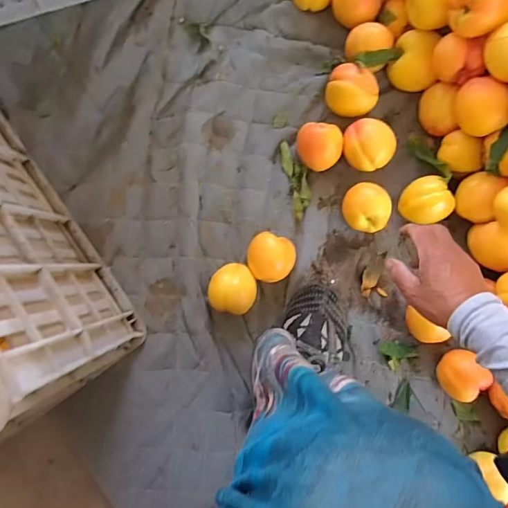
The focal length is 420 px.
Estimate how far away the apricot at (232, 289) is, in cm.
56.7
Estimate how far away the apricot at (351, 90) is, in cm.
57.9
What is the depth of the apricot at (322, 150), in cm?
57.9
